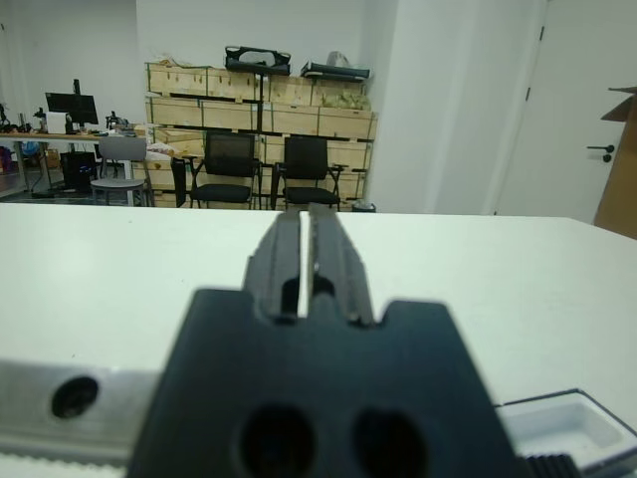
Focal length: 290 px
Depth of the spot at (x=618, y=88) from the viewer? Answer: 173.1 centimetres
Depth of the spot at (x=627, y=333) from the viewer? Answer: 29.5 centimetres
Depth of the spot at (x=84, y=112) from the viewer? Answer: 307.4 centimetres
